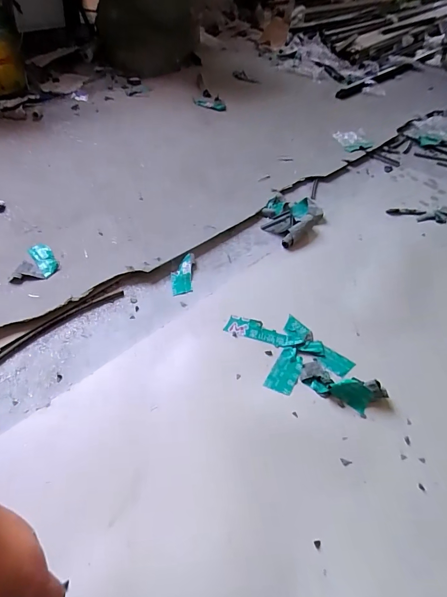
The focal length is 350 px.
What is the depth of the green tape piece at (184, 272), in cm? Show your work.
Endpoints: (187, 254), (184, 294)
Physical size ≈ 8.1 cm
Size in the image = √((187 − 184)² + (294 − 254)²) = 40 px
Depth = focal length × physical size ÷ size in the image = 350 × 8.1 ÷ 40 = 70.9 cm
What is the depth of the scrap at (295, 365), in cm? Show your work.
Endpoints: (233, 316), (364, 415)
Physical size ≈ 27.0 cm
Size in the image = √((364 − 233)² + (415 − 316)²) = 164 px
Depth = focal length × physical size ÷ size in the image = 350 × 27.0 ÷ 164 = 57.6 cm
